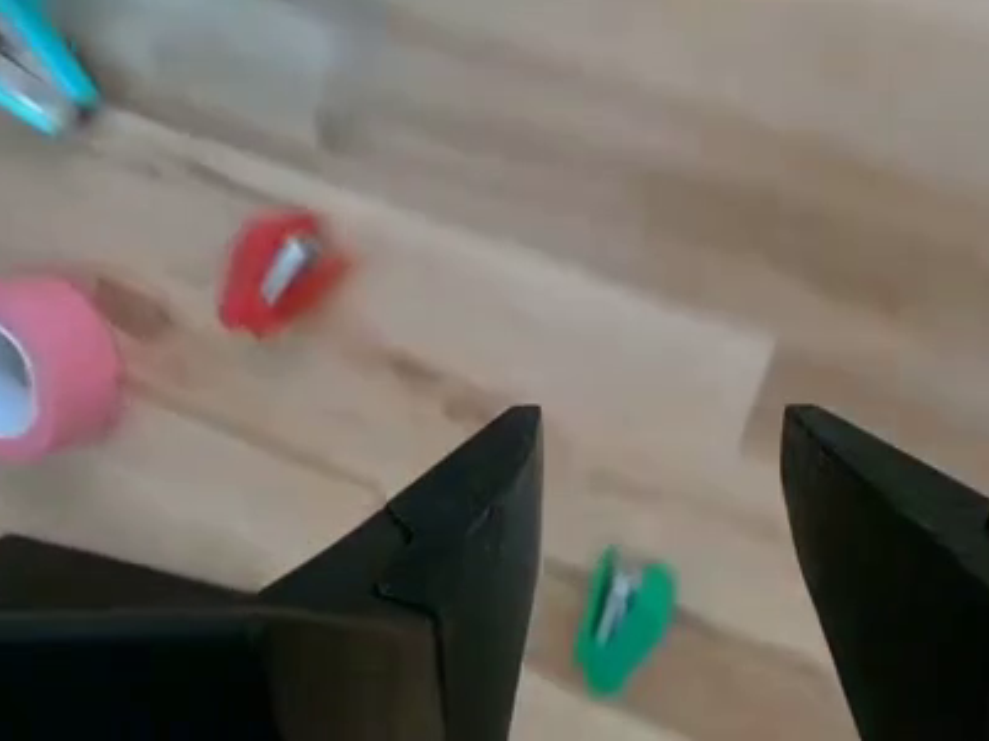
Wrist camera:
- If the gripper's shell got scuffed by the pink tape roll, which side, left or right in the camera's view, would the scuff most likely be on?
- left
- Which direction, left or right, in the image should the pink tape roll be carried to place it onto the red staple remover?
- right
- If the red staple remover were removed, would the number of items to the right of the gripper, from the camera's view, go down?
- no
